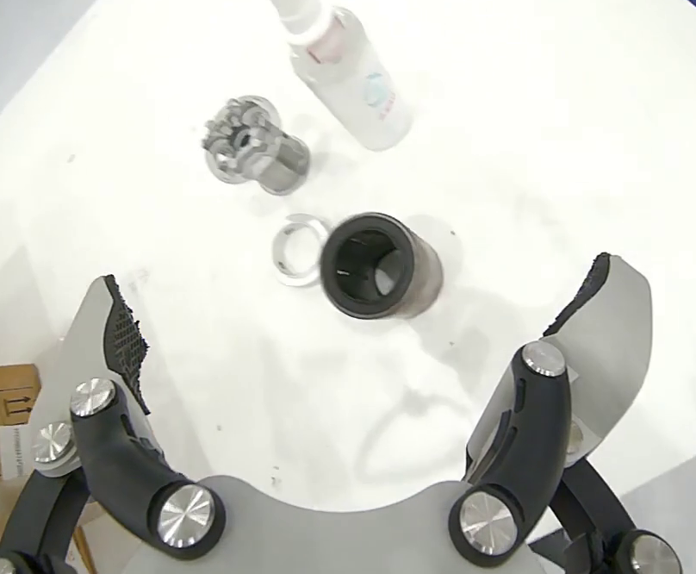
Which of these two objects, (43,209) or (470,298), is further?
(43,209)

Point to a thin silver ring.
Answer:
(295,248)

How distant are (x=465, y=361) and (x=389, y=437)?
0.211ft

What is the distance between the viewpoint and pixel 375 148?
0.266 m

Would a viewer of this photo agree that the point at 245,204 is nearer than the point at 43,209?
Yes

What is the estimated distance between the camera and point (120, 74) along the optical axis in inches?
14.91

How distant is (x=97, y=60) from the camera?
394 millimetres

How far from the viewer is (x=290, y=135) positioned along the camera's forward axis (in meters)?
0.297

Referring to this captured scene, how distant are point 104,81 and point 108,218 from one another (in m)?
0.144

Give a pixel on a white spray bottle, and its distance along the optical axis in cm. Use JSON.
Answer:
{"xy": [345, 71], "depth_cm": 18.4}

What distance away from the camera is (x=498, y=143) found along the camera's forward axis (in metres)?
0.239

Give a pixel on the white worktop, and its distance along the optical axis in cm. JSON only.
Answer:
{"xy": [600, 98], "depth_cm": 21.7}

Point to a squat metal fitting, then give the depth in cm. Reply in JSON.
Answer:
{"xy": [254, 143], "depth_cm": 23.6}

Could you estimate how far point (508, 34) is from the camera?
23.9 cm

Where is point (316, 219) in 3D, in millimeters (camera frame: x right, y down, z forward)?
(-25, -45, 278)

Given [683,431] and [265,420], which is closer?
[683,431]

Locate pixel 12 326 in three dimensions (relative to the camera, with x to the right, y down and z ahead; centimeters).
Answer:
(-33.6, 4.0, 41.4)

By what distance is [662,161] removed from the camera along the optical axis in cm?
20.4

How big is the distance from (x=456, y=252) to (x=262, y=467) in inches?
7.46

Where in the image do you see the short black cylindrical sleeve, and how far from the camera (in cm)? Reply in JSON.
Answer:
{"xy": [382, 271], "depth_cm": 25.8}

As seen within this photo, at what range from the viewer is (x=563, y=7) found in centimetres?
22.7

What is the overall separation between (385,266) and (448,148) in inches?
3.32
